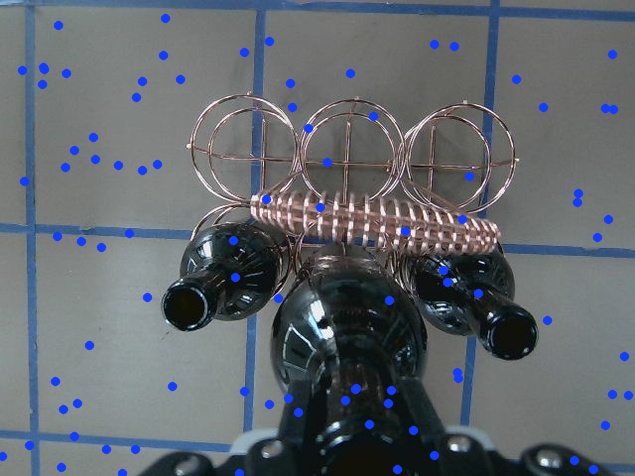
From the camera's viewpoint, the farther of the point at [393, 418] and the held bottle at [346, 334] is the held bottle at [346, 334].
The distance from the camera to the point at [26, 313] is 50.7 cm.
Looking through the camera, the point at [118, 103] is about 48.1 cm away.
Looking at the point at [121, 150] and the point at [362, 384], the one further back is the point at [121, 150].
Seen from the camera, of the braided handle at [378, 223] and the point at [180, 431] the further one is the point at [180, 431].
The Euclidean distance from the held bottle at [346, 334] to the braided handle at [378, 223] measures 4.6 cm.
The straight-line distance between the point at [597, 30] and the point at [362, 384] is 48.5 cm.
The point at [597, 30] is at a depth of 45.9 cm.
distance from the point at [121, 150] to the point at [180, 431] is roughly 31.7 cm
